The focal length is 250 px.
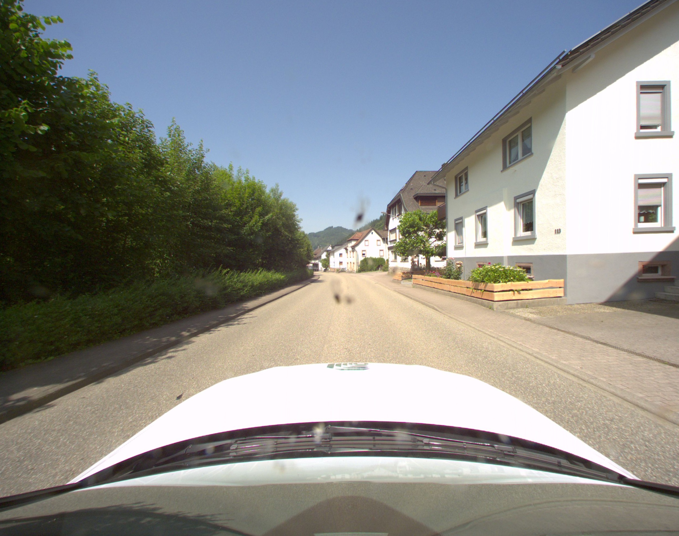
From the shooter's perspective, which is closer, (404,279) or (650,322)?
(650,322)

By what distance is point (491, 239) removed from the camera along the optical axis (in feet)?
39.5

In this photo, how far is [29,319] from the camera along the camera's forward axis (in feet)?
14.4

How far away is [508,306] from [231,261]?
1487 centimetres

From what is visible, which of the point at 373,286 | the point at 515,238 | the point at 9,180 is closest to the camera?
the point at 9,180

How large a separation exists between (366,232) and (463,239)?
55.8 metres

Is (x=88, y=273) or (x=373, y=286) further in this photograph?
(x=373, y=286)

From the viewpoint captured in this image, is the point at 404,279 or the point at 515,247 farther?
the point at 404,279

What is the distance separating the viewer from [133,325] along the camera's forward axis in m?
6.40

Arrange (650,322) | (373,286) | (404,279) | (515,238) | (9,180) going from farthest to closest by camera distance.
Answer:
1. (404,279)
2. (373,286)
3. (515,238)
4. (650,322)
5. (9,180)

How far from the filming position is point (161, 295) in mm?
7275

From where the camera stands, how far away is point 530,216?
9.98 meters

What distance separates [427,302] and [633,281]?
6.33m

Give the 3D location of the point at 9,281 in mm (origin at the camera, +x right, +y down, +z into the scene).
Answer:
(-8224, 365, 6236)

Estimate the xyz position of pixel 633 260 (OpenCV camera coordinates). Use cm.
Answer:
(920, -18, 810)

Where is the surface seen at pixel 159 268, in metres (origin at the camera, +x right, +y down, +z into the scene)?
(-10.26, 0.11, 14.14)

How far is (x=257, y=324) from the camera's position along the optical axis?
295 inches

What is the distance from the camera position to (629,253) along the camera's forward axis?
8.08 metres

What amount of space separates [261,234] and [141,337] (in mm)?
14520

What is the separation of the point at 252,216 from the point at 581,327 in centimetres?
2016

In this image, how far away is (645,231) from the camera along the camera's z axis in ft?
26.7

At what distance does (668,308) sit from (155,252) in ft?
54.0

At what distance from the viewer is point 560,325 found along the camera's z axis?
5966 millimetres
